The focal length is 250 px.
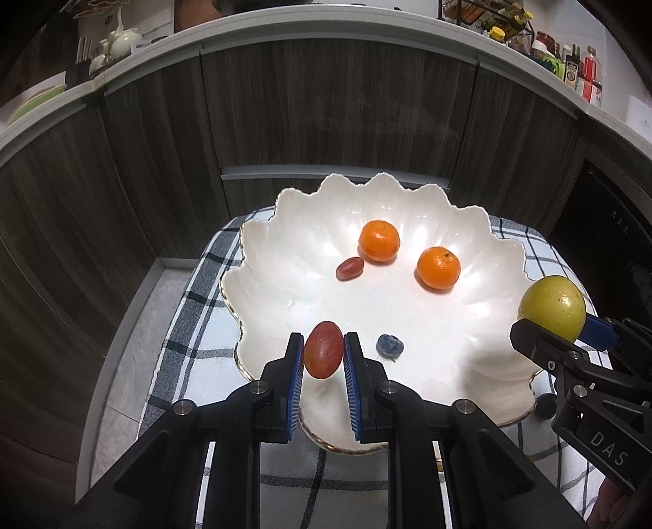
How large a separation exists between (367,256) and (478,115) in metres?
0.47

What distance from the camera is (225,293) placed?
15.8 cm

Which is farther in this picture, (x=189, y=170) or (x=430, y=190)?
(x=189, y=170)

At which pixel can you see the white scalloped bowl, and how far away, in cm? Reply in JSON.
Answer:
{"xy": [285, 228], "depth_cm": 24.1}

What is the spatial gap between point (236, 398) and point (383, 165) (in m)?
0.58

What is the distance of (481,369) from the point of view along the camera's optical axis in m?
0.18

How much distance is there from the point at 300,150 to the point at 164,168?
1.295ft

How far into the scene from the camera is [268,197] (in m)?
0.62

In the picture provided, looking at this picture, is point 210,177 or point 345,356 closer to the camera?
point 345,356

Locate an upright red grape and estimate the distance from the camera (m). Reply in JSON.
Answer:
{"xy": [324, 355], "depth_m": 0.109}

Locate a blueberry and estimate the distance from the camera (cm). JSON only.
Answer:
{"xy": [390, 345], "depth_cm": 18.5}

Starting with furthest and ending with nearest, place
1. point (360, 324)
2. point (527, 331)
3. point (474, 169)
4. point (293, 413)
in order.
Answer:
point (474, 169)
point (360, 324)
point (527, 331)
point (293, 413)

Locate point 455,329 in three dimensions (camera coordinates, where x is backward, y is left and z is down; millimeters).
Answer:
(-213, -127, 50)

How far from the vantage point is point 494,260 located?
227 mm

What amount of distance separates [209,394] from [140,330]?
80.7cm

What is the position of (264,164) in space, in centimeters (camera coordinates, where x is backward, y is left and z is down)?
(-55.5, 14.2, -27.6)

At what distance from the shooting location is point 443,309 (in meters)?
0.23

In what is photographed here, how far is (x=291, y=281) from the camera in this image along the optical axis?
0.23 metres

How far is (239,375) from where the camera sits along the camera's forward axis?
0.19 m

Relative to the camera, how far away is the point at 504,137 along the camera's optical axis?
1.351 ft
